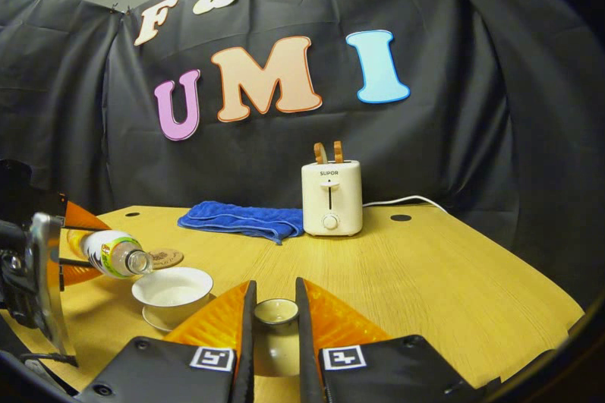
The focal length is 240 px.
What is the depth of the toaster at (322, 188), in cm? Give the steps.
True size ≈ 12.5 cm
Opposite edges: (302, 190), (361, 187)
Size in the image = √((361 − 302)² + (190 − 187)²) = 59 px
Depth = focal length × true size / size in the image = 240 × 12.5 / 59 = 50.8 cm
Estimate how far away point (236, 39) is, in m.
0.858
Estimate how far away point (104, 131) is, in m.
1.103
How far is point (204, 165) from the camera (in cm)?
95.9
